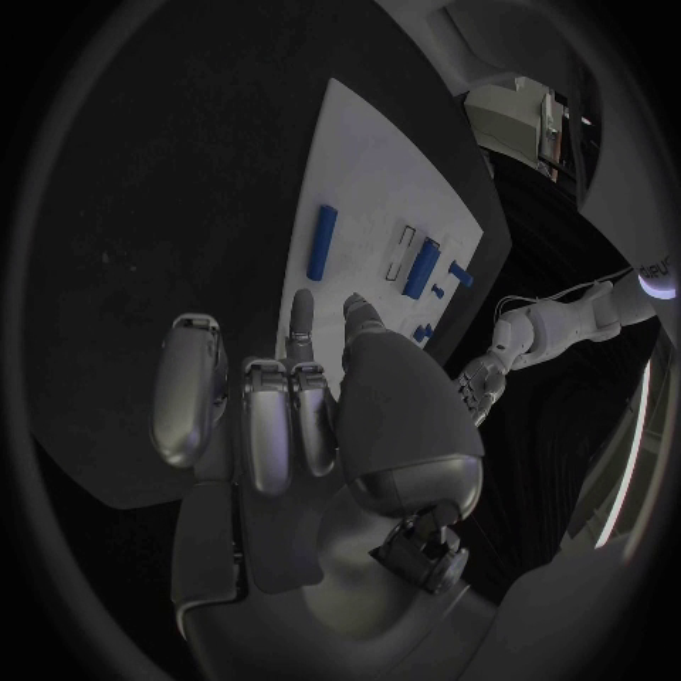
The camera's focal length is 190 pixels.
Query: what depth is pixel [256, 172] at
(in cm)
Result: 10.3 cm
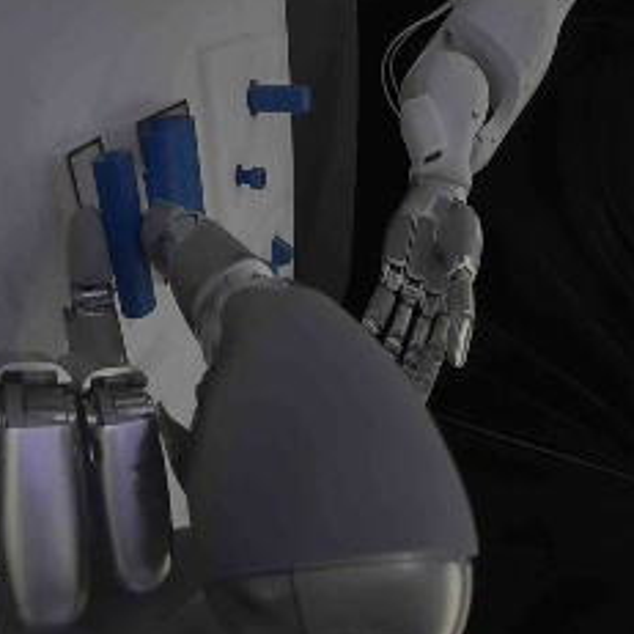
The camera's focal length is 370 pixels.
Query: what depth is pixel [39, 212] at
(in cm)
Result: 11.0 cm
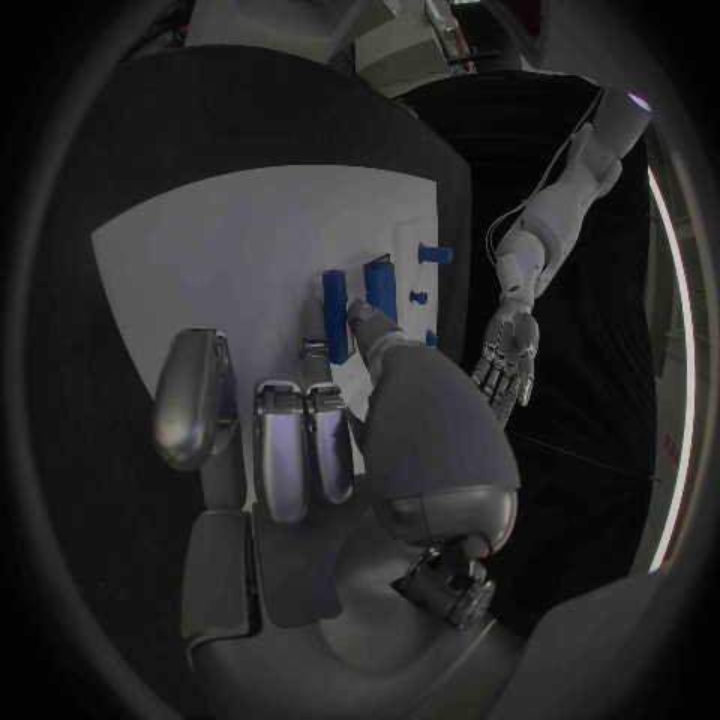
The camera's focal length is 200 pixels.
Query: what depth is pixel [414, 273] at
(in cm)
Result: 24.6 cm
